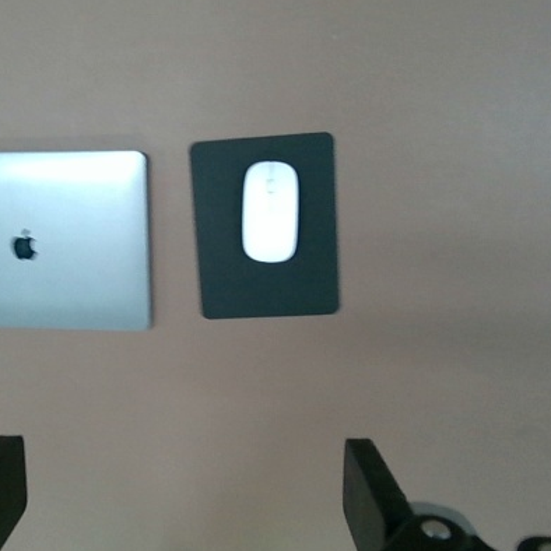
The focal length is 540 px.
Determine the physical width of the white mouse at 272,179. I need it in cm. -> My estimate is 6.1 centimetres.
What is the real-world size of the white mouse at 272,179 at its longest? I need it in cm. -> Somewhere around 11.3 centimetres.
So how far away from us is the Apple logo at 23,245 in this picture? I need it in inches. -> About 25.4 inches from the camera.
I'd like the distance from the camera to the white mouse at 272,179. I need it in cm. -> I'd say 60.5 centimetres.
